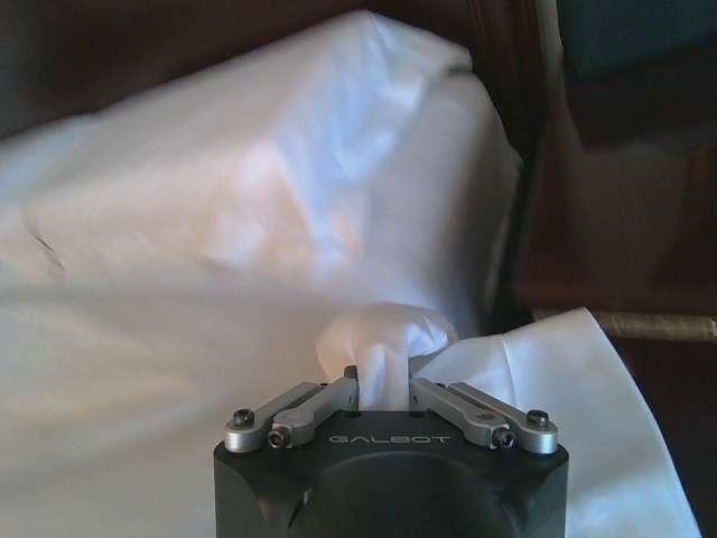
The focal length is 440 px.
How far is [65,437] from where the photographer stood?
14.99 inches

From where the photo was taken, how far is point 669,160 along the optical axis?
1.050 ft

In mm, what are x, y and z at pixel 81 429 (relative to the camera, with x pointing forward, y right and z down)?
(380, -238, 138)

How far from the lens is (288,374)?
345 mm

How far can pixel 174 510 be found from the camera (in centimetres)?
28.4

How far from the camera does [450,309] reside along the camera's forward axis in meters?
0.418

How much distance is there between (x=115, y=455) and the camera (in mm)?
341

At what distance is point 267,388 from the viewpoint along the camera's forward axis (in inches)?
13.58

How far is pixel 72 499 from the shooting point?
12.84 inches

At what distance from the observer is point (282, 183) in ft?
1.394
